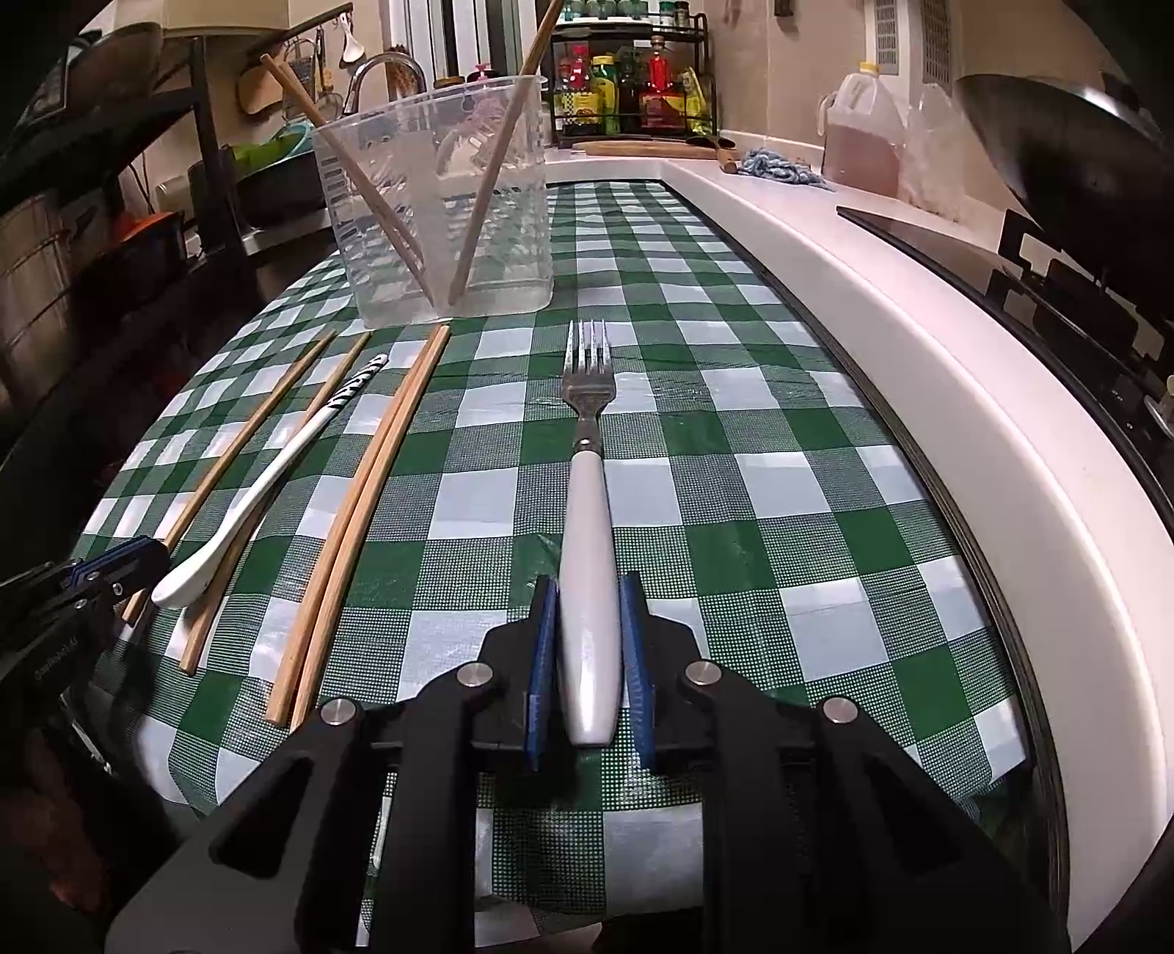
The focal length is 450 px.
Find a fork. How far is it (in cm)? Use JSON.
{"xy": [588, 594], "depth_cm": 11.7}
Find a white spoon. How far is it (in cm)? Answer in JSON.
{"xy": [205, 558], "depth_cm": 12.7}
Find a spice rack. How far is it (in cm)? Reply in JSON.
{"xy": [633, 124], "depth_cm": 85.9}
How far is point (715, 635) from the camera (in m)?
0.120
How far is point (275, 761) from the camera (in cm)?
4.9
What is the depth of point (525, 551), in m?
0.145
